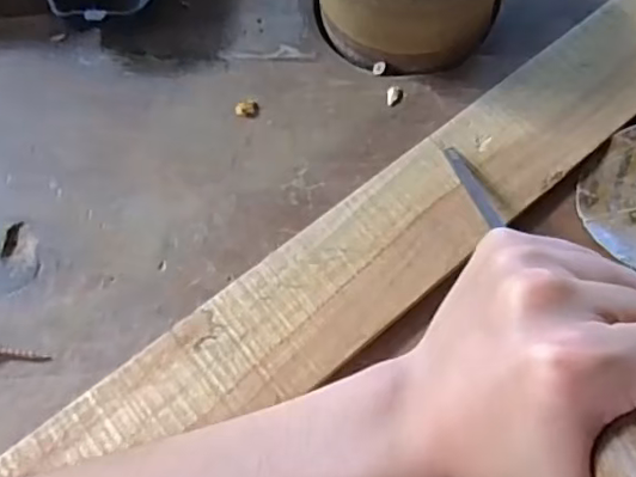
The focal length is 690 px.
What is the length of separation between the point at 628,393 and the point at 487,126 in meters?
0.197

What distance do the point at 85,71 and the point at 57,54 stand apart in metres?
0.021

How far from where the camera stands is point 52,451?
1.023 ft

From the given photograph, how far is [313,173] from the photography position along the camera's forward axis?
0.357 meters

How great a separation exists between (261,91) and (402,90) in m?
0.076

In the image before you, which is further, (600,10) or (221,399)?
(600,10)

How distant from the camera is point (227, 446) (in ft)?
0.819

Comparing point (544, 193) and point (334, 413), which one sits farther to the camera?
point (544, 193)

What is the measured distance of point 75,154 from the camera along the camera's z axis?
14.75 inches

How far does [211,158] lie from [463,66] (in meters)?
0.146

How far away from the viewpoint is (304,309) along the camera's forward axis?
324 mm

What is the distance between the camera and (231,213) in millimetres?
354

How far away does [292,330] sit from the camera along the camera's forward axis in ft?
1.050

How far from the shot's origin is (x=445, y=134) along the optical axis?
1.151 feet

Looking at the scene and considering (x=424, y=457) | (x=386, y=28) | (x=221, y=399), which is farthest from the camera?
(x=386, y=28)

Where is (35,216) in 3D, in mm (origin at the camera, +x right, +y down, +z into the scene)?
(-135, -12, 364)

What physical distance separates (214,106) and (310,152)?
58 millimetres

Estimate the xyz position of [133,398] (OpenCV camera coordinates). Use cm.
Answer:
(-7.6, 6.8, 31.6)

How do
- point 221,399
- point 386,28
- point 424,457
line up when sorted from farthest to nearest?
point 386,28
point 221,399
point 424,457

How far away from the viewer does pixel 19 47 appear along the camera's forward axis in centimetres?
40.1

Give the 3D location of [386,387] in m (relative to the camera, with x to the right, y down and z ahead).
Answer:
(0.026, 0.053, 0.249)

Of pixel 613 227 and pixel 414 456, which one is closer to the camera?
pixel 414 456

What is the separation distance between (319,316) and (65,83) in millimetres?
191
